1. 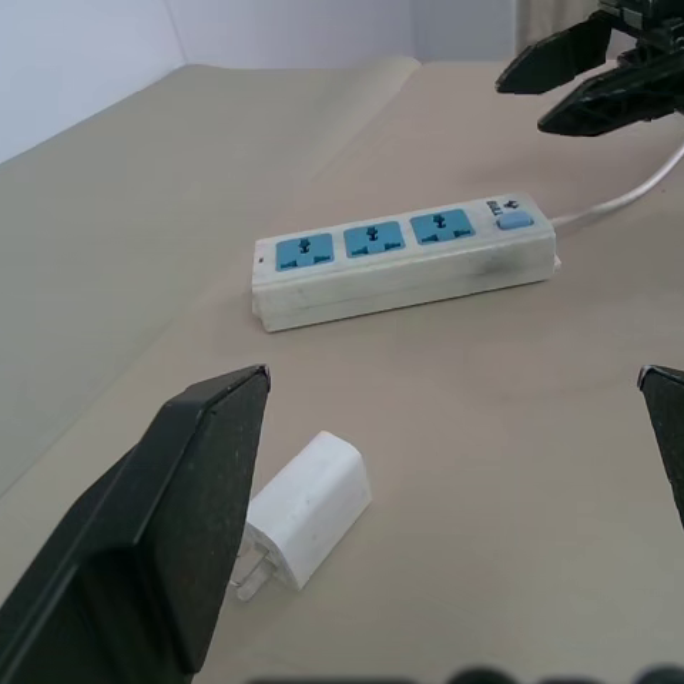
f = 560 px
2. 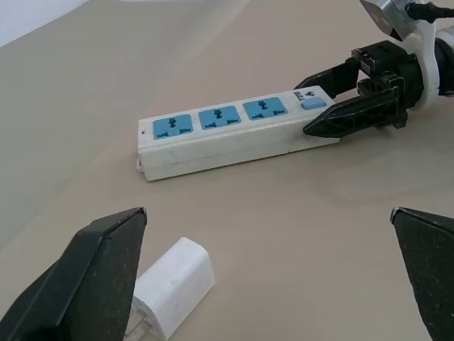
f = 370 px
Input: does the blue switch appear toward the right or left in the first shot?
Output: right
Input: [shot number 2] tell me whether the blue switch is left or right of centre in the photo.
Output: right
